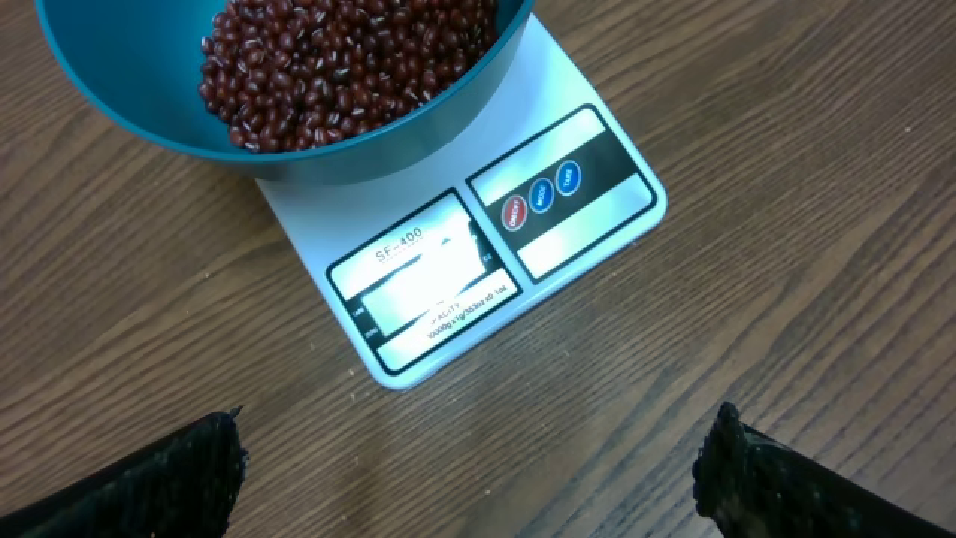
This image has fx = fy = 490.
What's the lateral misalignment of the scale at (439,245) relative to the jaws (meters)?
left by 0.017 m

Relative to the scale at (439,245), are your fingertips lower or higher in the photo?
lower

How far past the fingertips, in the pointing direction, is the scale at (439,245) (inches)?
approximately 4.9 in

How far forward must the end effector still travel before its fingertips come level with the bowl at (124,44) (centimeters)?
approximately 12.2 cm

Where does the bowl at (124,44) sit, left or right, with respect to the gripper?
left

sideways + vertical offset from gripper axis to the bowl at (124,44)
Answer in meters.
left by 0.129 m; up by 0.069 m

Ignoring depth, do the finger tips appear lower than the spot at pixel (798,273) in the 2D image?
yes

